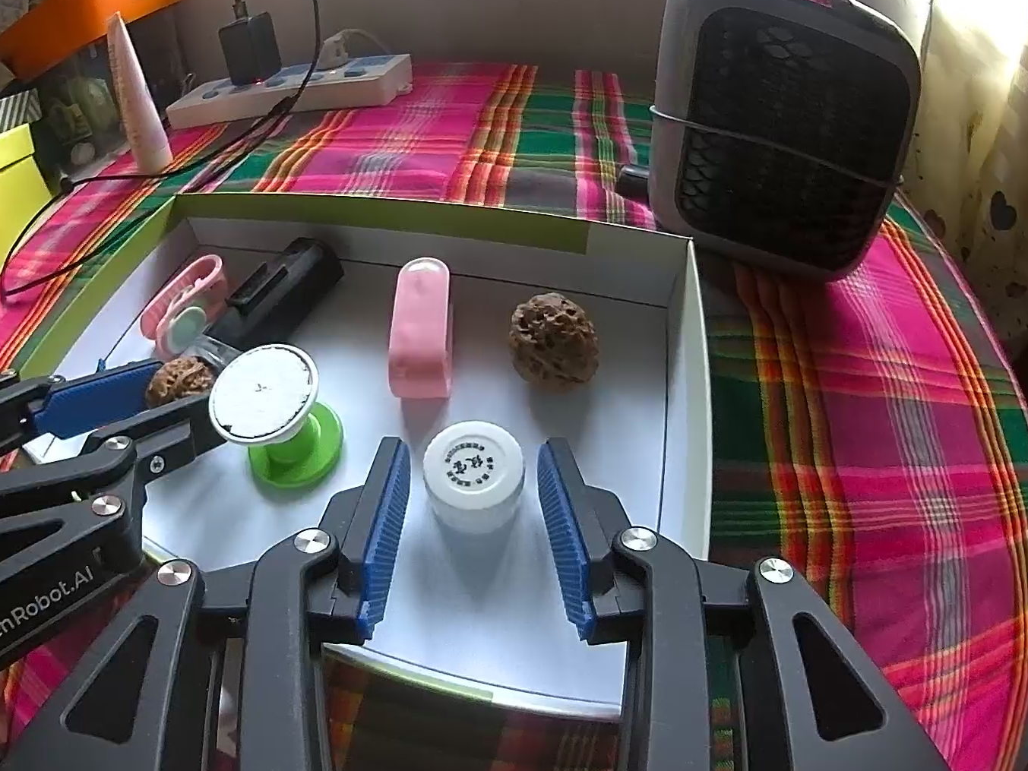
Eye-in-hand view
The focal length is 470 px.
### i need the depth for the power strip
Measure in m. Number only.
0.324

### camera to the grey heater distance pls
Measure in m. Number only.
0.126

### Find the true width of the pink case located at 419,336. Measure in m. Number only.
0.019

### Is the pink case located at 419,336 nearer the camera than the pink clip located at 200,289, or is it the reverse?
pink case

